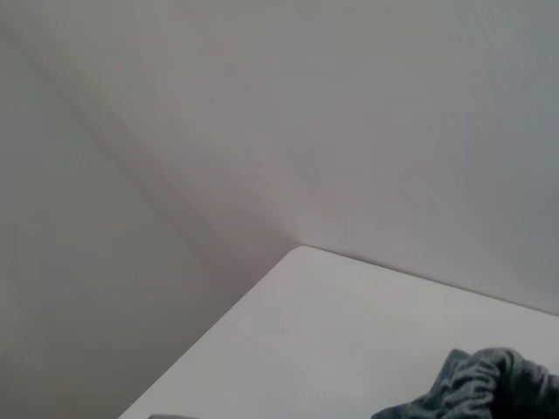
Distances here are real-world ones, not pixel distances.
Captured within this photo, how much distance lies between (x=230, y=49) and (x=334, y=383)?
1.271 feet

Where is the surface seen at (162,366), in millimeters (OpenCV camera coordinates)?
(-339, 427, 1462)

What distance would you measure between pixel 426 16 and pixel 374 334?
1.258 ft

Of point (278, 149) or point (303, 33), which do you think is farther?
point (278, 149)

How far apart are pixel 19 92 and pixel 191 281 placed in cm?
63.7

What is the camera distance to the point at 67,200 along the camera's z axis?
125.8 cm

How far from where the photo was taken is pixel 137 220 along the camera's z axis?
4.463 ft

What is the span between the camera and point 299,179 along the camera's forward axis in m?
0.69

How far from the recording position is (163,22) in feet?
2.08

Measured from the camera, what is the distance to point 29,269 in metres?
1.24

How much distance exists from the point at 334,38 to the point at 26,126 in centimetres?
95.4

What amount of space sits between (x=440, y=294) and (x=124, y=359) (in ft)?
3.38

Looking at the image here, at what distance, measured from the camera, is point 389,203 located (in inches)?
22.53

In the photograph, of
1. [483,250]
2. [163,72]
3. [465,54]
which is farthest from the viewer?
[163,72]

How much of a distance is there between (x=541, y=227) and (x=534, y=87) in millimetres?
137

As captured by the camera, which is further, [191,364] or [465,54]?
[191,364]

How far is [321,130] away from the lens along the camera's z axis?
559 millimetres

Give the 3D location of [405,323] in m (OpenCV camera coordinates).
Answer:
(0.138, 0.129, 0.609)

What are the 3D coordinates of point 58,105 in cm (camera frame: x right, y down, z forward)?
(-51.9, -24.1, 121.8)

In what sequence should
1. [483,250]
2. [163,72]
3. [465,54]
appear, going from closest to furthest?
1. [465,54]
2. [483,250]
3. [163,72]

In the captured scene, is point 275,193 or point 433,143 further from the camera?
point 275,193

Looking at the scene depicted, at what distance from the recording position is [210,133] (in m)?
0.79

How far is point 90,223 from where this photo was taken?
1.30 meters
